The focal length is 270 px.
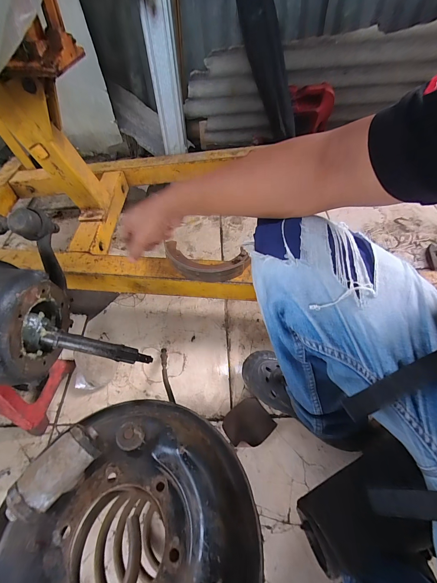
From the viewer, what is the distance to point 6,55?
387 millimetres

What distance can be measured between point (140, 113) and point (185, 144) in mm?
347

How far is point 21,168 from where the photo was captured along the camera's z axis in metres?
0.962

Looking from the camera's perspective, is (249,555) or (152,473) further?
(152,473)

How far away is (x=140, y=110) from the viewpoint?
1141 mm

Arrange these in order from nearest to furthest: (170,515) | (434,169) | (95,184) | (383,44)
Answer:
(434,169) < (170,515) < (95,184) < (383,44)

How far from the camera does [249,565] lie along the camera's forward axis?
0.256 m

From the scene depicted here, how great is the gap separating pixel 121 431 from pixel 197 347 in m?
0.404

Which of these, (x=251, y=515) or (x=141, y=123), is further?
(x=141, y=123)

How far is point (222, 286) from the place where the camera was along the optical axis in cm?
64.6

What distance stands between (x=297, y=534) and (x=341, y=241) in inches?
20.66

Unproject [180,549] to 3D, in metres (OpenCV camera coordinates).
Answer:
(-0.037, 0.250, 0.263)

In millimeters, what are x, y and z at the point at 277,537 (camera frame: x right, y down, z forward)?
(105, 442, 492)

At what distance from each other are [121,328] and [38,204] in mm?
734

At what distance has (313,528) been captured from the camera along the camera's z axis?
1.220 ft

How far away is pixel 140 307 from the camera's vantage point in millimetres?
797

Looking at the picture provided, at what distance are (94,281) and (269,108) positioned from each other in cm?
104.1

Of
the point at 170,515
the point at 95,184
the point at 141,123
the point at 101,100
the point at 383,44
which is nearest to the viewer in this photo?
the point at 170,515

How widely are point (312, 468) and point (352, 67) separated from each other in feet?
4.156

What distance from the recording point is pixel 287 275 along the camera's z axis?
328 millimetres

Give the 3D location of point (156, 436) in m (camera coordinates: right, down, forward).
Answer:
(-0.076, 0.178, 0.331)

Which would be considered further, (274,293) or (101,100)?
(101,100)

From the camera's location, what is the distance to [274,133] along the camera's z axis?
127.9cm
